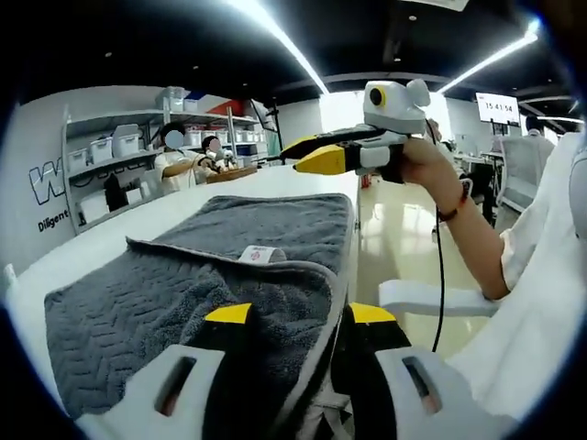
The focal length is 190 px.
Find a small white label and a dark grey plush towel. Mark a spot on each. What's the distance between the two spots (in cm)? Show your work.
Small white label: pixel (255, 254), depth ~ 16.4 cm
Dark grey plush towel: pixel (145, 302), depth ~ 12.1 cm
Offset across the image ~ 10.8 cm
Depth offset = 16.4 - 12.1 = 4.3 cm
Total distance = sqrt(offset across the image**2 + depth offset**2) = sqrt(10.8**2 + 4.3**2) = 11.6 cm
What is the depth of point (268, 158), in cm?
206.8
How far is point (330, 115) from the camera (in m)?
4.948
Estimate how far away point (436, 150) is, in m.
0.200
